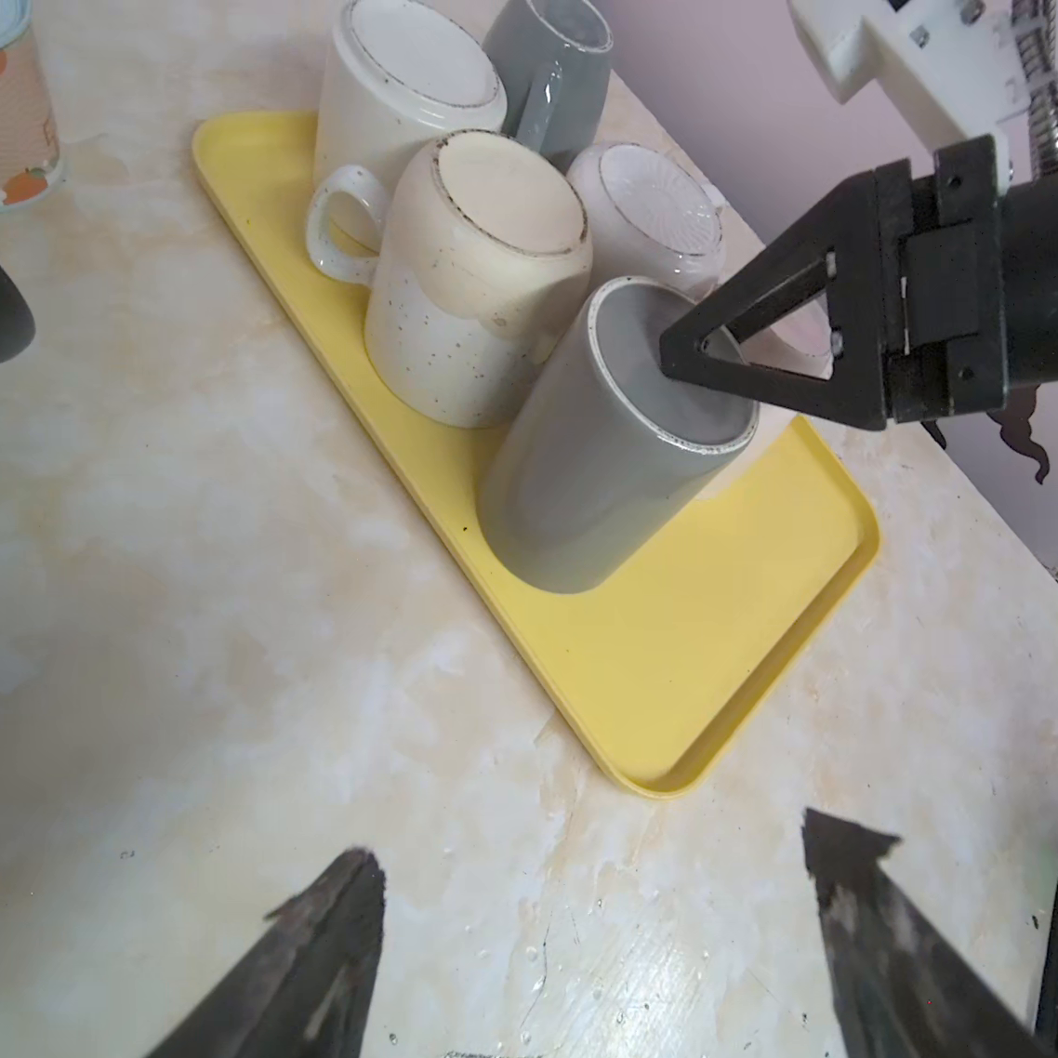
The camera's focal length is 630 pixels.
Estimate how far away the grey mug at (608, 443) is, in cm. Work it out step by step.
Real size ≈ 7.2 cm
Opposite edges: (540, 376), (678, 511)
Apparent size = √((678 − 540)² + (511 − 376)²) = 193 px
Distance from the camera = focal length × real size ÷ apparent size = 630 × 7.2 ÷ 193 = 23.5 cm
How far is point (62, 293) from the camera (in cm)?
25.4
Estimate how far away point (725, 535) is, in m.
0.366
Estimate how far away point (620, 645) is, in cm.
30.1
